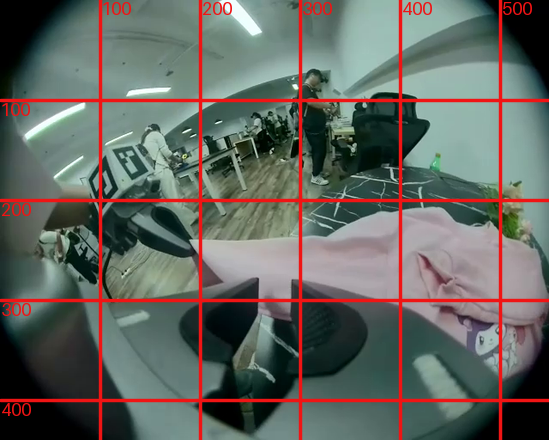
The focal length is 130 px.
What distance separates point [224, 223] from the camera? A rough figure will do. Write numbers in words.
Five feet

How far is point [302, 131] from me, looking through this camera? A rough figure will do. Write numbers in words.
Five feet

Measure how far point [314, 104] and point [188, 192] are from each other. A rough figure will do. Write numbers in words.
Twelve feet

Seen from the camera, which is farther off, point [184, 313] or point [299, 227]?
Point [299, 227]

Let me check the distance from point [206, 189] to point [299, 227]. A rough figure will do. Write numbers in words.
Ten feet

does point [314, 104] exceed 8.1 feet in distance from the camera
Nope

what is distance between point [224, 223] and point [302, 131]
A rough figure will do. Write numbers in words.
Five feet

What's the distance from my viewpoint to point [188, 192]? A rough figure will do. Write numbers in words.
Ten feet

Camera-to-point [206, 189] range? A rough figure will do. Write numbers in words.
Nine feet

